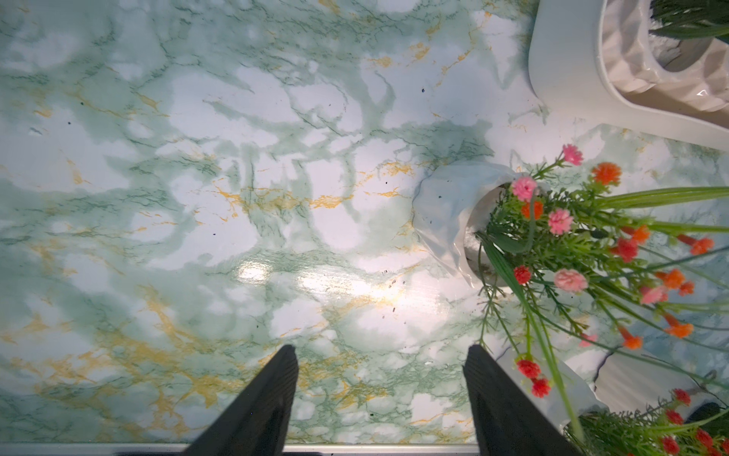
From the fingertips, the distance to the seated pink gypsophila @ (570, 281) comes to 86 millimeters.
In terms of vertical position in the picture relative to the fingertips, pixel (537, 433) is further down.
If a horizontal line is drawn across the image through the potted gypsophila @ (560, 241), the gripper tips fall below it.
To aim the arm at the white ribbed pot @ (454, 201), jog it 54 millimeters right and 15 millimeters up.
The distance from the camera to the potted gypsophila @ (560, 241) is 116 millimeters.
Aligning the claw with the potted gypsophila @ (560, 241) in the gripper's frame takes 83 millimeters right and 26 millimeters up.
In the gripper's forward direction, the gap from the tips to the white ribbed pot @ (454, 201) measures 101 millimeters.
